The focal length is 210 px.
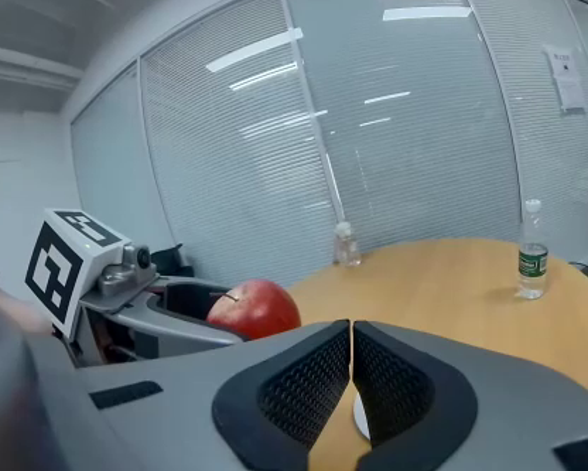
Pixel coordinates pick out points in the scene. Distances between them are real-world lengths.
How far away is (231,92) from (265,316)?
124.2cm

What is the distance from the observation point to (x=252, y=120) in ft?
3.413

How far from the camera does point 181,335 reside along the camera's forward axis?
12.7 centimetres

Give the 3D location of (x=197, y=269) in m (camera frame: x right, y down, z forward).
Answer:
(-0.611, 0.214, 1.358)

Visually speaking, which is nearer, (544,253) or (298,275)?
(544,253)

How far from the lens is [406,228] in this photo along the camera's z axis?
3.200ft

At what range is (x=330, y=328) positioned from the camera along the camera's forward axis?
0.101m

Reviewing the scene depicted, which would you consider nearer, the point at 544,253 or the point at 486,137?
the point at 544,253

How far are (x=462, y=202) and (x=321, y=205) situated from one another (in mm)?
748

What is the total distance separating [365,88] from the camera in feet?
2.803

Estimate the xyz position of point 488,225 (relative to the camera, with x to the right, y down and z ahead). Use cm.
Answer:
(103.6, -3.3, 84.6)

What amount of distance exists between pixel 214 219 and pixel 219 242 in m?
0.132

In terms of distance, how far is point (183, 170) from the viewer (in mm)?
1214

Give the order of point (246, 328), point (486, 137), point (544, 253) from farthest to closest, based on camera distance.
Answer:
1. point (486, 137)
2. point (544, 253)
3. point (246, 328)

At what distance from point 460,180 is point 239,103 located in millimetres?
1230

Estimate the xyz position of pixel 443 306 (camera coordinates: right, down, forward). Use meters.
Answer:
(0.346, 0.181, 0.421)

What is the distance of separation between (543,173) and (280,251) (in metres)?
1.622

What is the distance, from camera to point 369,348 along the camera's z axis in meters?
0.087

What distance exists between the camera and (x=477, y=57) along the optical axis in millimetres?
626

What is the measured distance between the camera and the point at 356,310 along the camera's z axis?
0.565m

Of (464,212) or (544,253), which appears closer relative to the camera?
(544,253)

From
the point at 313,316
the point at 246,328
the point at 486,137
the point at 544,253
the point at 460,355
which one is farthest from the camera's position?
the point at 486,137

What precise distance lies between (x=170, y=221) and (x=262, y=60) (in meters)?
1.071
